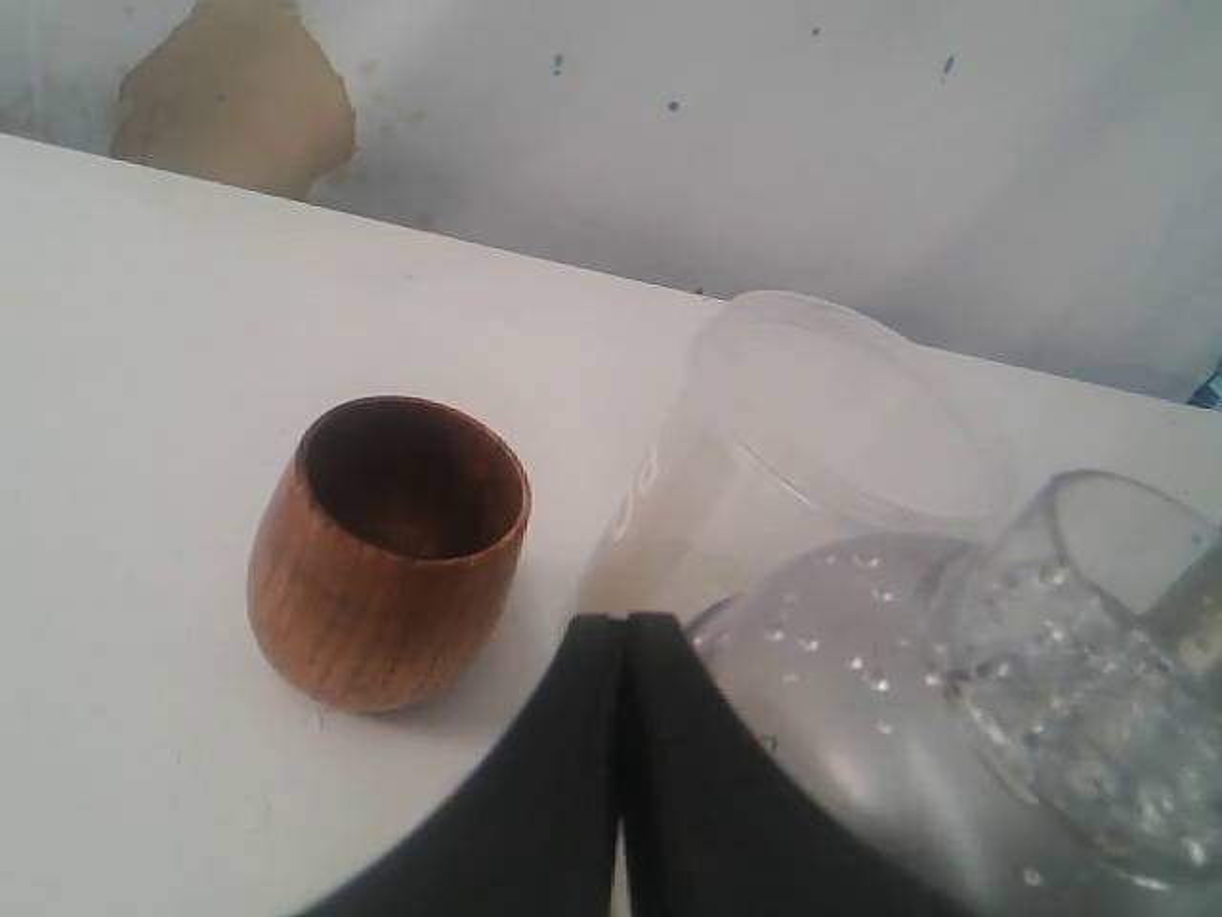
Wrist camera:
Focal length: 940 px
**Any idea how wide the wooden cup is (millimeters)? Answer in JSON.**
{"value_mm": 69}

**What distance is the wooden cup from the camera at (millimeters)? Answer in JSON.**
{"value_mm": 241}

